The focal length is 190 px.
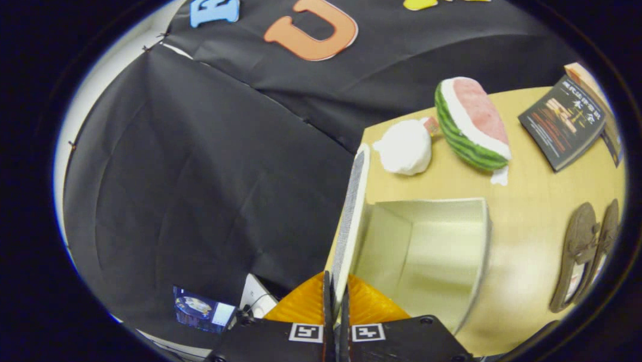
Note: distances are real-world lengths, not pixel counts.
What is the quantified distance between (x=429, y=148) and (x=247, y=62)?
2.730 ft

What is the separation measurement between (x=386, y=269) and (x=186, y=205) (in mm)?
899

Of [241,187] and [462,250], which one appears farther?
[241,187]

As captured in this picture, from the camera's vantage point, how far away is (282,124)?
2.991ft

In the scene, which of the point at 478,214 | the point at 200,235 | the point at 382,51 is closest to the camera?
the point at 478,214

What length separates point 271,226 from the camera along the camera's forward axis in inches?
38.33

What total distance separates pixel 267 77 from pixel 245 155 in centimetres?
43.6

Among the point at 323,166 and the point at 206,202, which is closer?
the point at 206,202

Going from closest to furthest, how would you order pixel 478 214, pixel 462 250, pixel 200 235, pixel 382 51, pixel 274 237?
pixel 478 214 → pixel 462 250 → pixel 382 51 → pixel 200 235 → pixel 274 237

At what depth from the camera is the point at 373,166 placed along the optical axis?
64.7cm

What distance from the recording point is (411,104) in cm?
65.6

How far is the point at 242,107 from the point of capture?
0.81 metres

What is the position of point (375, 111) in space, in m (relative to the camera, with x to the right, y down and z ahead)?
(0.231, -0.350, 0.772)

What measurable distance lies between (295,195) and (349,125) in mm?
490

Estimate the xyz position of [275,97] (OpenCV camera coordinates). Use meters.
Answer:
(-0.235, -0.473, 0.857)

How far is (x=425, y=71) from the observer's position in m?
0.48

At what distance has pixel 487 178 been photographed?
311 millimetres

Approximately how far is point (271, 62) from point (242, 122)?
35.0 centimetres

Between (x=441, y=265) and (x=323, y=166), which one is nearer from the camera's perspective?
(x=441, y=265)

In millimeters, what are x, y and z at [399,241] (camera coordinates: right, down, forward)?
(161, 145, 357)

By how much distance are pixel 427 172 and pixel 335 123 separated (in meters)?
0.60

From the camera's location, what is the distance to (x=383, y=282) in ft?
1.05

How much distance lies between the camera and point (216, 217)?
845 mm
